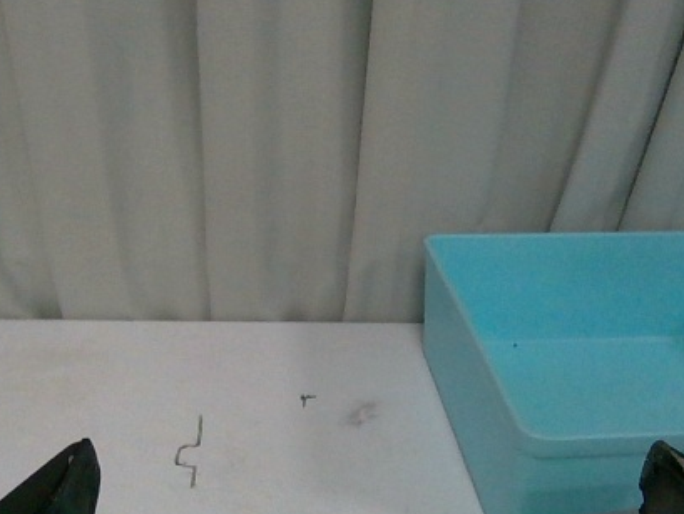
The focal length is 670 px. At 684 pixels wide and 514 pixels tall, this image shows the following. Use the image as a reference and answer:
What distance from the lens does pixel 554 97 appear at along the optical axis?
52.5cm

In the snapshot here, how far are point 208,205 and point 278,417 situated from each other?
0.574 feet

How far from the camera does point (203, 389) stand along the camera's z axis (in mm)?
511

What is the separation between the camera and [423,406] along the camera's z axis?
0.509m

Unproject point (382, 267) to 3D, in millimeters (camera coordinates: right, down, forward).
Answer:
(33, 9, 573)

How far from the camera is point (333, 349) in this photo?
568mm

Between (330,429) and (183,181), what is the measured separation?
0.729 ft

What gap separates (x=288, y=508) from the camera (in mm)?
413

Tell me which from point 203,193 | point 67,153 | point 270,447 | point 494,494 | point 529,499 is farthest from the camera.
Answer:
point 203,193

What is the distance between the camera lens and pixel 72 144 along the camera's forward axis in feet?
1.612

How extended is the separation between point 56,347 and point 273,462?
232 mm

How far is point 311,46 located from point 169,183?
0.152m

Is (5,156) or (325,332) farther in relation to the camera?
(325,332)

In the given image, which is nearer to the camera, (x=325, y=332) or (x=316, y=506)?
(x=316, y=506)

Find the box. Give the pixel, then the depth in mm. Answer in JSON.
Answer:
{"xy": [631, 357], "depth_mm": 580}

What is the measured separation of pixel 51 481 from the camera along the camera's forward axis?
83mm

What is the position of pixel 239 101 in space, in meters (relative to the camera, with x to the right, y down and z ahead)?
(-0.074, -0.111, 0.483)

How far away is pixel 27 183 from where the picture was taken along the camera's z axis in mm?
520
